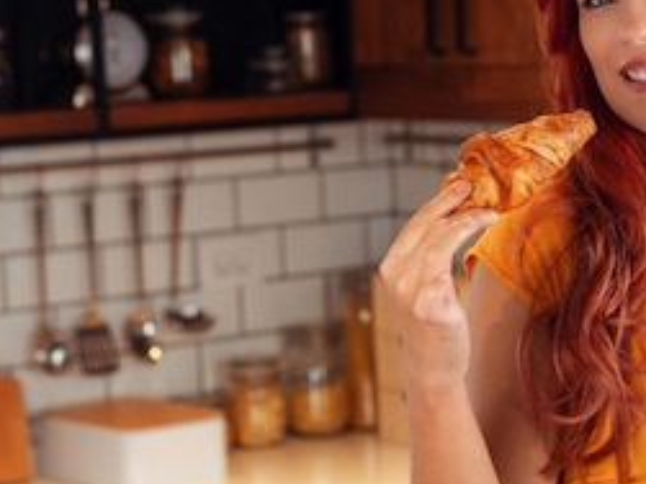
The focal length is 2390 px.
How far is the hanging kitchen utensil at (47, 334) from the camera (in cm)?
466.2
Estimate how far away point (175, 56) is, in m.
4.699
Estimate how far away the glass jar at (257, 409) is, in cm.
486.3
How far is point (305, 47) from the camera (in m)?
4.871
